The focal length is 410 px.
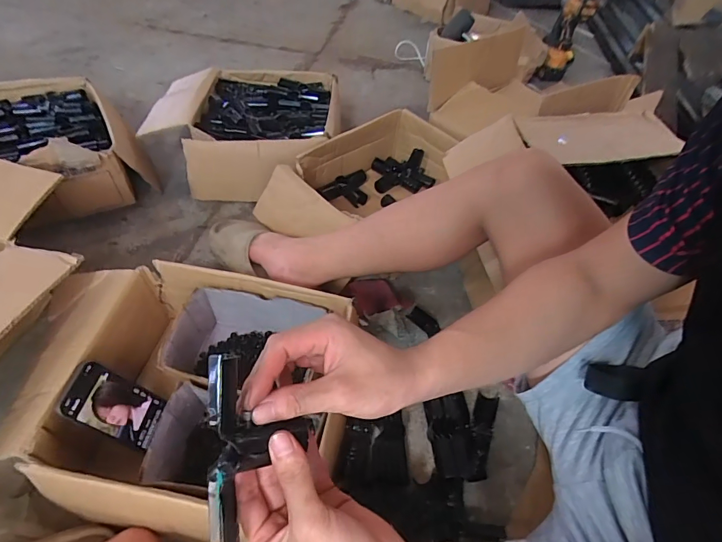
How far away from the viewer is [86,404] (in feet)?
1.61

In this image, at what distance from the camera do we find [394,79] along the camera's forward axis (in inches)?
55.09

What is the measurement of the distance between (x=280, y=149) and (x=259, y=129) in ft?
0.36

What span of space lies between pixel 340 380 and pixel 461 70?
0.86 metres

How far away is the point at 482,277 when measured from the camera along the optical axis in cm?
75.7

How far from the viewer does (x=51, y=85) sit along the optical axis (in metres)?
0.97

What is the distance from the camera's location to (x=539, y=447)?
0.61 m

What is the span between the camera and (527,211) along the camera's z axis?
20.63 inches

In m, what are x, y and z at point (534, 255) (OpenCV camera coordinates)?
(0.225, -0.020, 0.529)

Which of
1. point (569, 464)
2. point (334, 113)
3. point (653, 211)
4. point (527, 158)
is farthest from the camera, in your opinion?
point (334, 113)

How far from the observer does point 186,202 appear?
0.93m

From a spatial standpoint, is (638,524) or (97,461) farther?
(97,461)

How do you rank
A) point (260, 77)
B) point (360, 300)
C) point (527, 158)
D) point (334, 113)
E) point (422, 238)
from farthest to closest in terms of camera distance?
1. point (260, 77)
2. point (334, 113)
3. point (360, 300)
4. point (422, 238)
5. point (527, 158)

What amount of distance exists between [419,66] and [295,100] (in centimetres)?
68.0

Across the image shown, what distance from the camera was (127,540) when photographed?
1.457ft

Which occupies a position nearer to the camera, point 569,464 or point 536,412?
point 569,464

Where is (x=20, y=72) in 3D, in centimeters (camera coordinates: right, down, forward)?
(-102.1, -59.6, 122.8)

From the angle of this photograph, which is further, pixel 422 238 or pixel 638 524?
pixel 422 238

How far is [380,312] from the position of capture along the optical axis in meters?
0.72

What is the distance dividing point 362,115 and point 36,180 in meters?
0.84

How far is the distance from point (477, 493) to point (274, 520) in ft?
1.24

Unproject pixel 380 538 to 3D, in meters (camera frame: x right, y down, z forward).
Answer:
(0.014, 0.186, 0.285)

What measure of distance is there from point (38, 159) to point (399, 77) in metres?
1.08
